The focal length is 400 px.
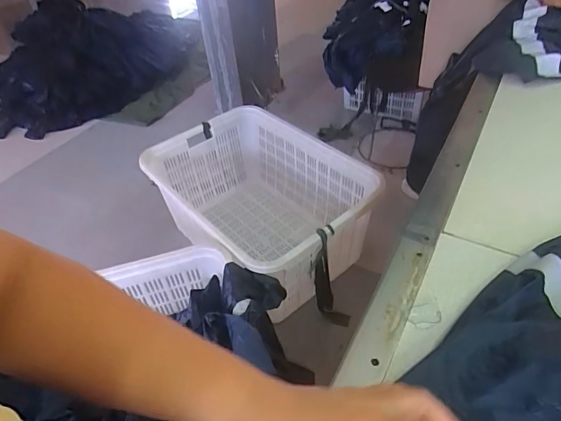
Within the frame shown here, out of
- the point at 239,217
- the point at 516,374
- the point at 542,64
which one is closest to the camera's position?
the point at 516,374

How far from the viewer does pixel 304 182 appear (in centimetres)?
182.8

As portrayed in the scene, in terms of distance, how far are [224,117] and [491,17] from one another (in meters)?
1.07

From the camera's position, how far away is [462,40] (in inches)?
61.75

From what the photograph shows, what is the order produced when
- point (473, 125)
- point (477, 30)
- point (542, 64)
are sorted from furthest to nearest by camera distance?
point (477, 30)
point (542, 64)
point (473, 125)

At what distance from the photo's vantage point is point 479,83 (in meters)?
1.06

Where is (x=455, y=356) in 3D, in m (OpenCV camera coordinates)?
(0.185, 0.154, 0.428)

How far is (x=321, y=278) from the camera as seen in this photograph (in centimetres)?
150.0

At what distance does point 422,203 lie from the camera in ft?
2.29

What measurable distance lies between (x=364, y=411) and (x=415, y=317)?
0.930 feet

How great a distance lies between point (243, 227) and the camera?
185.4 cm

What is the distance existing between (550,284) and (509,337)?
11.6 cm

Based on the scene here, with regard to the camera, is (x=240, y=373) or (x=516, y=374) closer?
(x=240, y=373)

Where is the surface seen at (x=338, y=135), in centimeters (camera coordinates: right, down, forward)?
(36.8, -48.0, 259.3)

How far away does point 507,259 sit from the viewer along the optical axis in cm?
57.2

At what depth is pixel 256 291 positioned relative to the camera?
1060 millimetres

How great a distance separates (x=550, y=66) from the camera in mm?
1011

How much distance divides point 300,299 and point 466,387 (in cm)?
113.2

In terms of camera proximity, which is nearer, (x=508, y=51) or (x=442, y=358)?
(x=442, y=358)

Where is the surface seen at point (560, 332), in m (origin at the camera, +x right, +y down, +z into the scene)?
(0.301, 0.131, 0.439)

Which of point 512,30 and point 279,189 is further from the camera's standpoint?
point 279,189

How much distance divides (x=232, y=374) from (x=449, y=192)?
0.55 meters

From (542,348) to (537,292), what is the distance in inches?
3.49
